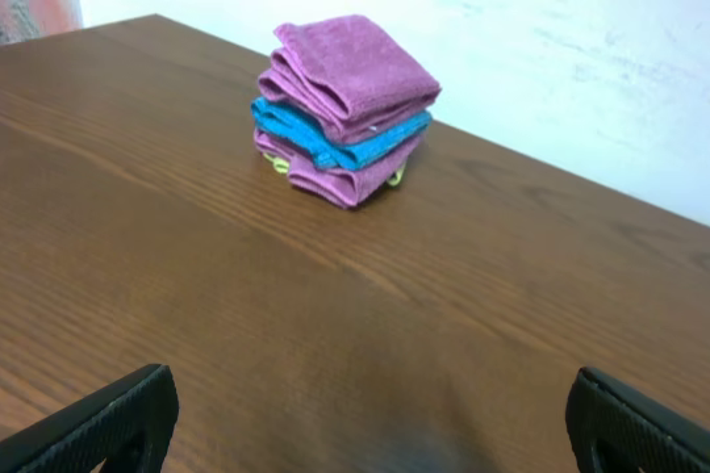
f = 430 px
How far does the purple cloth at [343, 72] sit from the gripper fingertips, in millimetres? 308 mm away.
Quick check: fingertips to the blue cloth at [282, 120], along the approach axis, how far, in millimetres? Roughly 300 mm ahead of the tips.
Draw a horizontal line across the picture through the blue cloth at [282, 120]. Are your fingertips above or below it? In the picture, the fingertips are below the blue cloth at [282, 120].
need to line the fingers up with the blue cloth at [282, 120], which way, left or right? That's left.
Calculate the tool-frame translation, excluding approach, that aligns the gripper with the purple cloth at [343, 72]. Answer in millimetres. Move 21 mm left and 39 mm up.
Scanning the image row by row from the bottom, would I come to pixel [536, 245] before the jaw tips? No.
